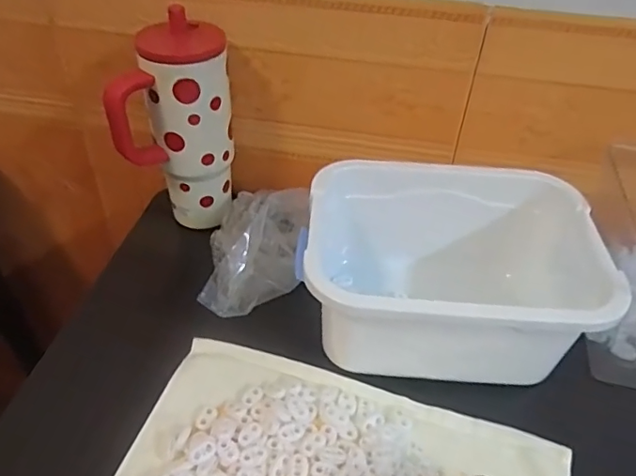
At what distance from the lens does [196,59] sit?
1.689 feet

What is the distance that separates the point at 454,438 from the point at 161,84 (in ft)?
1.348

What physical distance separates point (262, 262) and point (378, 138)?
0.202 metres

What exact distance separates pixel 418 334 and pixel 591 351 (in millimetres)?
175

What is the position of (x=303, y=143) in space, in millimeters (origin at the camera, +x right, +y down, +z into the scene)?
(-17, -114, 635)

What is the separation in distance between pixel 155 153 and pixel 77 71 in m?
0.194

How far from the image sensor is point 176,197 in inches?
23.81

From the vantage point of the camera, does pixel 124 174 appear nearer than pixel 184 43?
No

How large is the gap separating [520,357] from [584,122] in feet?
0.847

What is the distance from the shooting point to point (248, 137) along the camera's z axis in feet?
2.109

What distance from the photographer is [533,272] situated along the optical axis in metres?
0.545

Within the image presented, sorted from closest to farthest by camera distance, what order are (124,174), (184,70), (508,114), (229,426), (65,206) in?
(229,426) → (184,70) → (508,114) → (124,174) → (65,206)

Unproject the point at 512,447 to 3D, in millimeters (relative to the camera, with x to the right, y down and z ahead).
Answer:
(159, 172, 431)

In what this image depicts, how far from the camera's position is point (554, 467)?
0.419 metres

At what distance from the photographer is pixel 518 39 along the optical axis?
51.1cm

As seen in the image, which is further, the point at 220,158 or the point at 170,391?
the point at 220,158

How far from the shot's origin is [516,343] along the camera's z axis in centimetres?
47.3

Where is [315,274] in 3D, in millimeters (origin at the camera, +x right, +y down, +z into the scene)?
(-2, 29, 421)

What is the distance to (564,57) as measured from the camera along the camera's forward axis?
518 millimetres

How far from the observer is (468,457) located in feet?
1.388

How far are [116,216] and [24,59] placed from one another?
0.229 m

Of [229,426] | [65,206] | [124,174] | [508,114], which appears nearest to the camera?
[229,426]
